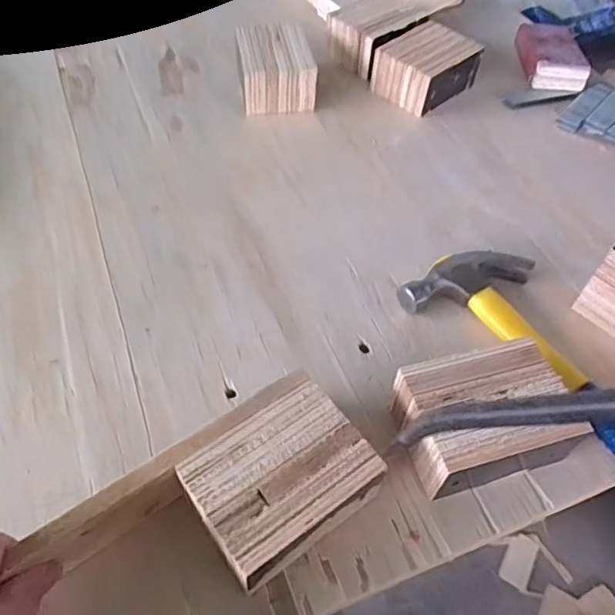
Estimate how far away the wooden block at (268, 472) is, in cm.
42.0
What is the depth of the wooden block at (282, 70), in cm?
76.7
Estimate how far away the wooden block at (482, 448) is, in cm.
46.0
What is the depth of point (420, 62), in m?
0.76
